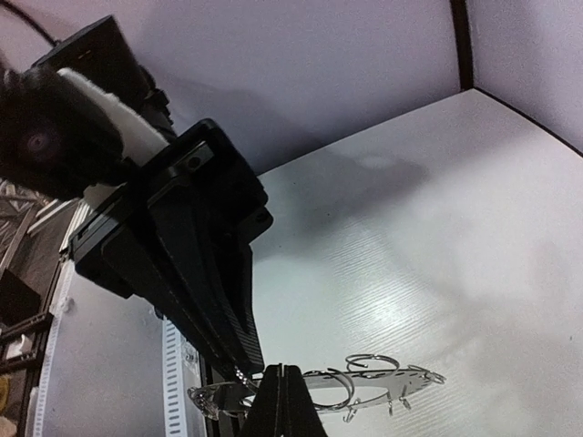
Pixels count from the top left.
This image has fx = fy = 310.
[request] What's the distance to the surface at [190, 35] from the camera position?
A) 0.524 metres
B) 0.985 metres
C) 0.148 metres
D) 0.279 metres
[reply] A
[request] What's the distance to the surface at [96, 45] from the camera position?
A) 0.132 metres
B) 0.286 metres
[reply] A
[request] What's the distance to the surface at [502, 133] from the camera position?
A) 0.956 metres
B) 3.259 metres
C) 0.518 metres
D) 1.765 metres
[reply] C
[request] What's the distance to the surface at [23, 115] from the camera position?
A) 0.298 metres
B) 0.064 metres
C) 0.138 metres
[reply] B
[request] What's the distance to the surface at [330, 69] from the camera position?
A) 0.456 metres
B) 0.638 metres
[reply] B
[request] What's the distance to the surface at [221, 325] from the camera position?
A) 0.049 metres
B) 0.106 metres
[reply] B
